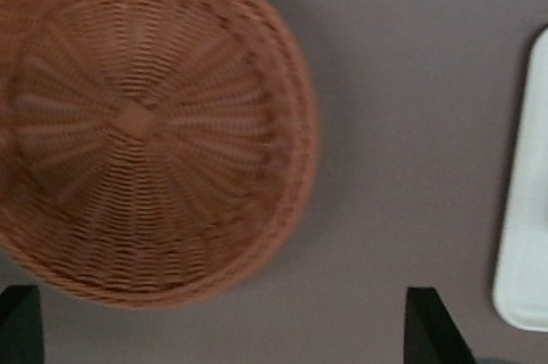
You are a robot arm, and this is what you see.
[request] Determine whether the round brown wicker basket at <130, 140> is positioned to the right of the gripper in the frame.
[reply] No
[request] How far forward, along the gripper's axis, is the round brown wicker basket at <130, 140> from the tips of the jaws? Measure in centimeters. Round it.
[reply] About 35 centimeters.
